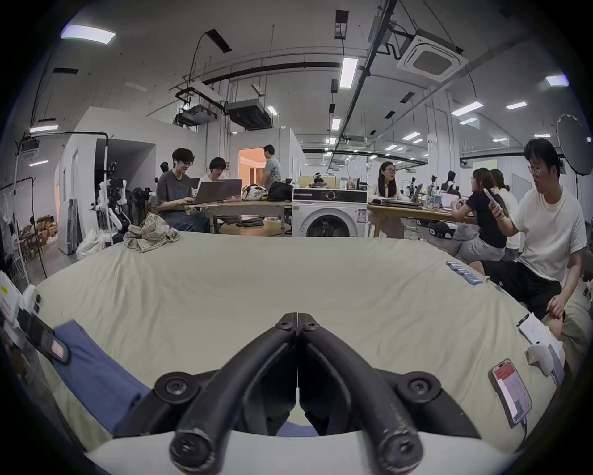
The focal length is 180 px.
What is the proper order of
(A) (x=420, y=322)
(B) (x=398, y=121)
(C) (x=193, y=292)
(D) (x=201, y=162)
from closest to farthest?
(A) (x=420, y=322), (C) (x=193, y=292), (D) (x=201, y=162), (B) (x=398, y=121)

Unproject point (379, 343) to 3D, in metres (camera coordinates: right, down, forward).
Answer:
(0.158, 0.201, 0.271)

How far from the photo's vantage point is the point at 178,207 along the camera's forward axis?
147.2cm

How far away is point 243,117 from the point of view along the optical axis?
446.1 cm

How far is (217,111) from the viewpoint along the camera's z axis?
4689 mm

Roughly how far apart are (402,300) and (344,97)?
324.25 inches

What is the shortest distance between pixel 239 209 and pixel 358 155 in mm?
7420

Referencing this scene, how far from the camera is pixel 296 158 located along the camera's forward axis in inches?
269.41

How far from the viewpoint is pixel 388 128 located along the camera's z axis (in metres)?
6.458

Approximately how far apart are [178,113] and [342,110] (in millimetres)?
6538

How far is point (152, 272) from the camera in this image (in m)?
0.485

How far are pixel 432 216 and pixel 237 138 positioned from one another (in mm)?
6606

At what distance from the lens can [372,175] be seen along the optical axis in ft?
23.373

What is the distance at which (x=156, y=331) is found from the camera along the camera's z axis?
10.02 inches

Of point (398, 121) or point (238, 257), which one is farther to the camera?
point (398, 121)

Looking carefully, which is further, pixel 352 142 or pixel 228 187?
pixel 352 142

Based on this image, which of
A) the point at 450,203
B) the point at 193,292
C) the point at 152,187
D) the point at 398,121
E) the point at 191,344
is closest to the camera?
the point at 191,344

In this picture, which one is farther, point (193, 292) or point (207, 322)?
point (193, 292)

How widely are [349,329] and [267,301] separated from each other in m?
0.202

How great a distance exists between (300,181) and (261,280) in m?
6.919

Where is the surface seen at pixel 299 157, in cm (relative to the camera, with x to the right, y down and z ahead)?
(13.6, -353.0, 723.1)

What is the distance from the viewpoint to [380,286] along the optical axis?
47.0 cm

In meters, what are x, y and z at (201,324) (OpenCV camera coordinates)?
(-0.199, 0.182, 0.307)
